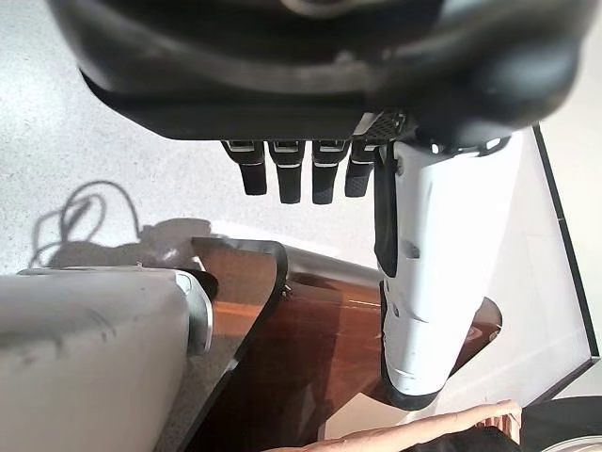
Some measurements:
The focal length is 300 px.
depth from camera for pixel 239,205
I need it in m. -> 0.577 m
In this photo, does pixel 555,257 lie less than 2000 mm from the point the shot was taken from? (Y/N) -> Y
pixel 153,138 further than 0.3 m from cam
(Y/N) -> Y
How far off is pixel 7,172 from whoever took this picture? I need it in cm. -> 39.9 cm
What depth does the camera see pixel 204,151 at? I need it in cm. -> 55.7 cm
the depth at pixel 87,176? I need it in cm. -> 44.7 cm
